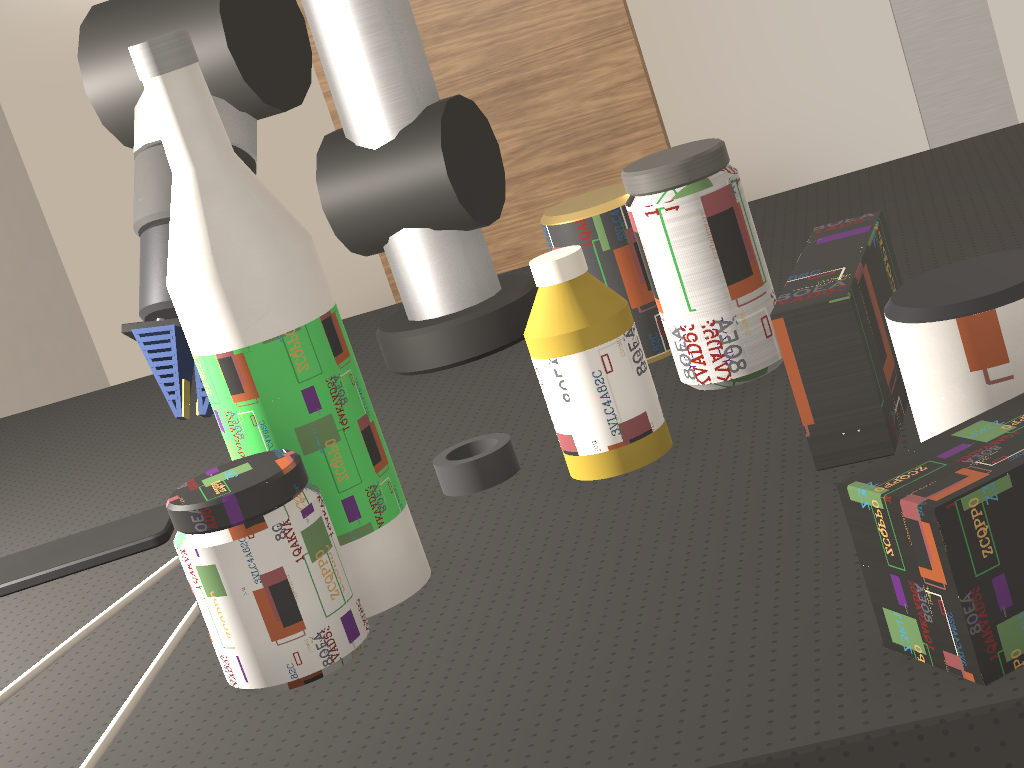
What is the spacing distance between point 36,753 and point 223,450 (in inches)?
19.79

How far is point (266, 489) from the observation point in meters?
0.890

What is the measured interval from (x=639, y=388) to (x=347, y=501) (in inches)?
7.46

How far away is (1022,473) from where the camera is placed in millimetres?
687

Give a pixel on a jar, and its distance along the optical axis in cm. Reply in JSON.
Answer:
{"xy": [267, 572], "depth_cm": 89.1}

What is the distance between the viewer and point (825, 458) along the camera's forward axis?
961 millimetres

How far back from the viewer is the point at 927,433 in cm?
79.5

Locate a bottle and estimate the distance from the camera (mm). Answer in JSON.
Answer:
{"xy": [273, 330], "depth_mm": 937}

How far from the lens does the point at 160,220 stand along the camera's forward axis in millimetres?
1164

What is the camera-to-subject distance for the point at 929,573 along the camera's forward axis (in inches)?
27.31

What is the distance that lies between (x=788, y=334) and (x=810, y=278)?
5.3 cm

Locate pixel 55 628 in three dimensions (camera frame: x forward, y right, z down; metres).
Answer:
(1.129, -0.266, 0.142)

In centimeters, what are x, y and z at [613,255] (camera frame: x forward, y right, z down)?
(124.7, 6.5, -8.3)

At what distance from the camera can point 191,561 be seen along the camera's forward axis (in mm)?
901

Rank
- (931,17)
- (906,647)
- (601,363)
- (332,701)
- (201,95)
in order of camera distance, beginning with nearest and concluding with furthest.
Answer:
(906,647)
(332,701)
(201,95)
(601,363)
(931,17)

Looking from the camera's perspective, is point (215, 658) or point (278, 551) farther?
point (215, 658)

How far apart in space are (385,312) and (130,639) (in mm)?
710

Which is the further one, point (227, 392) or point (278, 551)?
point (227, 392)

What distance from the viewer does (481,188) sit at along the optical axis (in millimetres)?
1446
